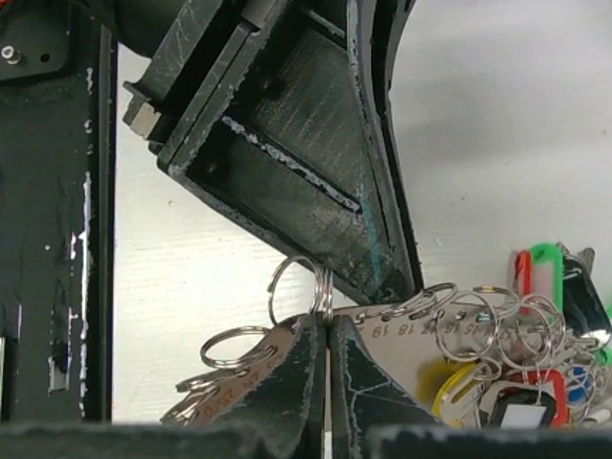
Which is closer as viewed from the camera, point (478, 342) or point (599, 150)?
point (478, 342)

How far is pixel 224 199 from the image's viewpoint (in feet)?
0.575

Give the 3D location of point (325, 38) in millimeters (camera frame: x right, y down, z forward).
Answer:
(6, -56, 166)

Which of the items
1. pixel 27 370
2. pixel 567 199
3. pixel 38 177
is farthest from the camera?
pixel 38 177

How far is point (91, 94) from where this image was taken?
34.2cm

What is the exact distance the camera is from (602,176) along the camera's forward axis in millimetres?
271

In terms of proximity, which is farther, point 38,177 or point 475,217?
point 38,177

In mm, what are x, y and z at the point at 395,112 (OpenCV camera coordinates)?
(49, -63, 303)

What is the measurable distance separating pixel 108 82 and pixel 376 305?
250 mm

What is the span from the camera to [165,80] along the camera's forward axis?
0.162m

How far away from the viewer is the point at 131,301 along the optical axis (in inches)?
11.79

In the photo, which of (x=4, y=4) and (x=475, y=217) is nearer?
(x=475, y=217)

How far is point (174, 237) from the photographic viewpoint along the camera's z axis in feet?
1.003

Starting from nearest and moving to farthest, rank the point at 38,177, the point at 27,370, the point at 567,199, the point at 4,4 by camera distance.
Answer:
the point at 567,199
the point at 27,370
the point at 38,177
the point at 4,4

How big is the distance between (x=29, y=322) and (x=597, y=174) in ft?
1.013

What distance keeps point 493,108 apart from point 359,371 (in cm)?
23.1

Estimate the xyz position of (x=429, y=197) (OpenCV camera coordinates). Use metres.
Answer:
(0.064, -0.016, 0.285)

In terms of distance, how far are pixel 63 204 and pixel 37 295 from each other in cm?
5.3

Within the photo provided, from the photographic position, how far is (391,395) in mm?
89

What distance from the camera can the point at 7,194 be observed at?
0.330 metres

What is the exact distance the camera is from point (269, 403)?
0.086 m

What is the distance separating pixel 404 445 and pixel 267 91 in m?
0.149

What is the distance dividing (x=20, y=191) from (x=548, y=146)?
0.295 meters
